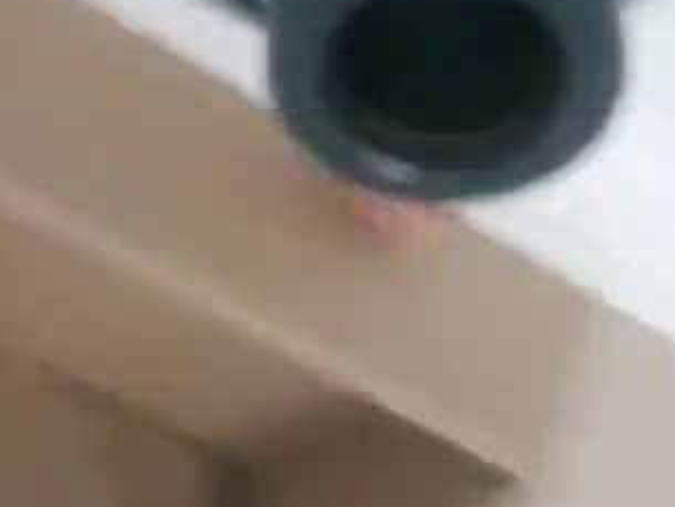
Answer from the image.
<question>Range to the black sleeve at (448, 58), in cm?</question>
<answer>The depth is 12.6 centimetres.</answer>
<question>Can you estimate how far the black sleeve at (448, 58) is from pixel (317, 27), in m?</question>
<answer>About 0.022 metres apart.</answer>
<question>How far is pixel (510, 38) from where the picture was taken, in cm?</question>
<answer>About 12.3 centimetres.</answer>
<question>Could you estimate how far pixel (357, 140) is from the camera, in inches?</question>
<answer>Pixel (357, 140) sits about 4.7 inches away.</answer>
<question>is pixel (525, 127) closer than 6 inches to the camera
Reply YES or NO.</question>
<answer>YES</answer>
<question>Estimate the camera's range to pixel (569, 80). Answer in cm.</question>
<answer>Looks like 11.4 centimetres.</answer>
